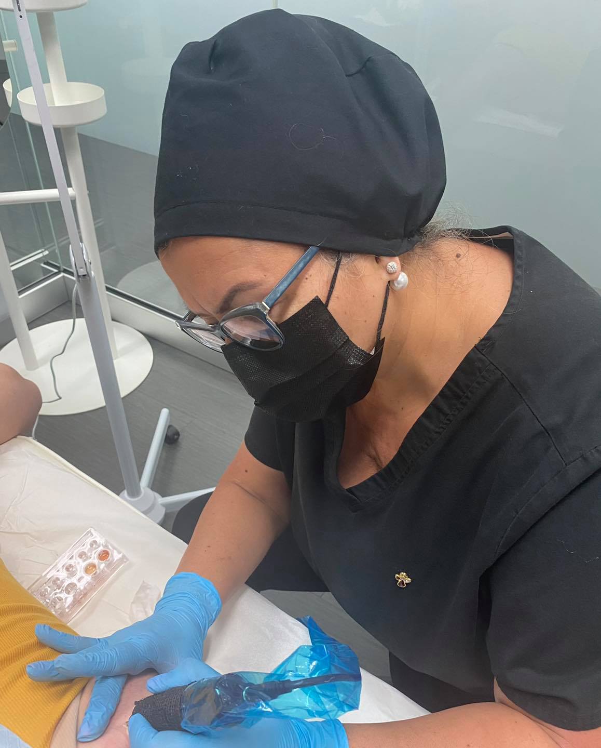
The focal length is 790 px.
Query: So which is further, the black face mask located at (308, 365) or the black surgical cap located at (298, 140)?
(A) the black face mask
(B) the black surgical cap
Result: A
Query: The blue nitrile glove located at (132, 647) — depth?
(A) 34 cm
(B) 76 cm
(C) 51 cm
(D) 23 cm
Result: B
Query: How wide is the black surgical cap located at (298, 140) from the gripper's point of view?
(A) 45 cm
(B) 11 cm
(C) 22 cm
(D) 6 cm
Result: C
